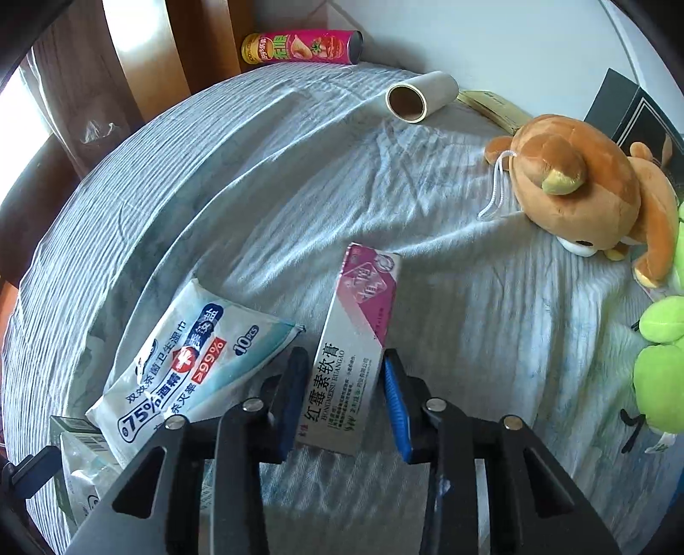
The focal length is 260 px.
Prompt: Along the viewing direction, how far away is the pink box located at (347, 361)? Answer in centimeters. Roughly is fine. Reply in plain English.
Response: 11 centimeters from the camera.

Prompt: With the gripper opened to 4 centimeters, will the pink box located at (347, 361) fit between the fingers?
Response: Yes

